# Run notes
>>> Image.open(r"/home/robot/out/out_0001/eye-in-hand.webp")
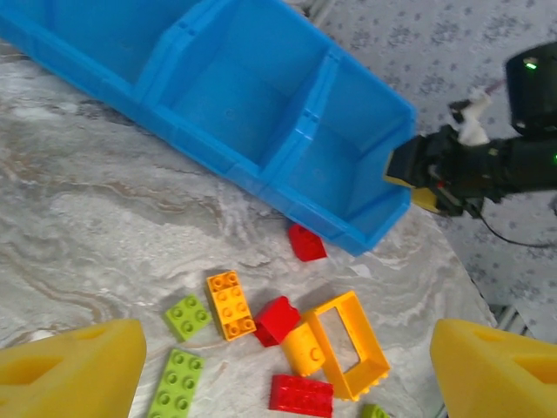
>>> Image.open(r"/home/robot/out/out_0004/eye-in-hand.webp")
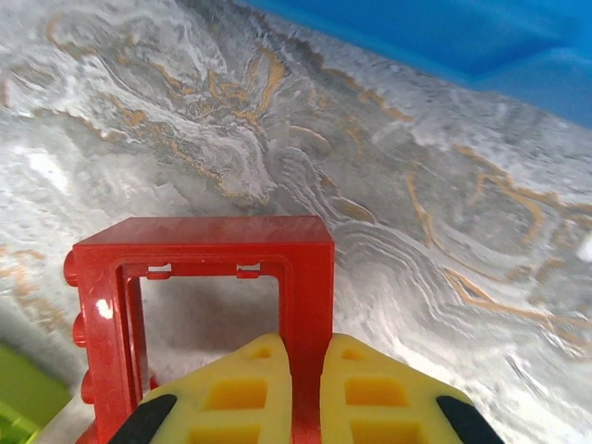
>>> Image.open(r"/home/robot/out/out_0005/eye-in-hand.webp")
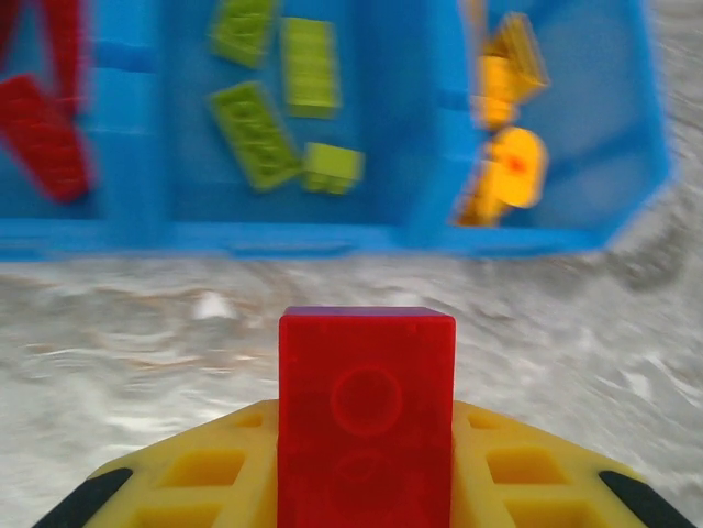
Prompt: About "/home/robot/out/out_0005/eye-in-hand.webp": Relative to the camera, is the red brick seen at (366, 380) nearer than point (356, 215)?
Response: Yes.

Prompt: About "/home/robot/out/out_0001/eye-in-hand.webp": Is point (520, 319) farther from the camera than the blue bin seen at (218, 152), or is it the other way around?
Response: Between point (520, 319) and the blue bin seen at (218, 152), the one lying at greater depth is point (520, 319).

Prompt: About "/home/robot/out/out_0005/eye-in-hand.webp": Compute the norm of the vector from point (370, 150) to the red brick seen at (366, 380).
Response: The distance from point (370, 150) to the red brick seen at (366, 380) is 24.7 centimeters.

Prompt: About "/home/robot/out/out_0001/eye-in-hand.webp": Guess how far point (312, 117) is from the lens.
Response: The estimated depth of point (312, 117) from the camera is 37.2 centimeters.

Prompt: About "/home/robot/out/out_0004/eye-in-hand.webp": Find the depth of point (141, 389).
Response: The distance from the camera to point (141, 389) is 9.6 centimeters.

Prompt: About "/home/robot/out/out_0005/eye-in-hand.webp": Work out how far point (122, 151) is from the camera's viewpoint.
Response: Relative to the camera, point (122, 151) sits at a depth of 16.7 centimeters.

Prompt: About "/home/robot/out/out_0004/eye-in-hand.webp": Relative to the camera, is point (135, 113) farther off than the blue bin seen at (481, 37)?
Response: Yes.

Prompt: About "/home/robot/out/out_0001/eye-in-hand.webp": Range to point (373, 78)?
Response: Point (373, 78) lies at roughly 48.6 centimeters from the camera.

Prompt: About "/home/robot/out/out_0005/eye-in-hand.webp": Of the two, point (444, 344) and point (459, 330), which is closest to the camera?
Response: Between point (459, 330) and point (444, 344), the nearer to the camera turns out to be point (444, 344).

